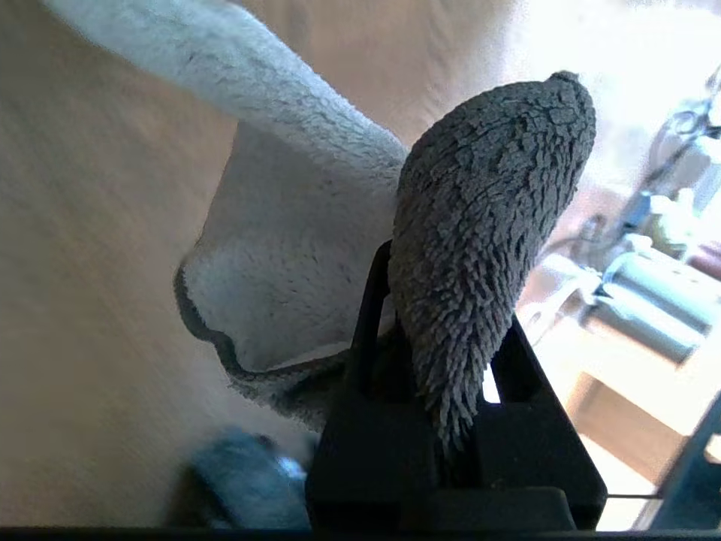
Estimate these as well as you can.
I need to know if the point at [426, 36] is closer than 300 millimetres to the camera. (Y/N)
N

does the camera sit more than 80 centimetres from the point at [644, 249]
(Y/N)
Y

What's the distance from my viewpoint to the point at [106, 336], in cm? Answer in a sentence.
Relative to the camera, the point at [106, 336] sits at a depth of 33.8 centimetres.

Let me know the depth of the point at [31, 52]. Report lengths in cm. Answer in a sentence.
Measured from the camera, the point at [31, 52] is 23.7 centimetres away.

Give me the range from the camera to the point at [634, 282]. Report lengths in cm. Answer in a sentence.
Relative to the camera, the point at [634, 282] sits at a depth of 135.8 centimetres.

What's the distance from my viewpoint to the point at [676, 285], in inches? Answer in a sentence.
From where the picture was taken, the point at [676, 285] is about 51.5 inches away.

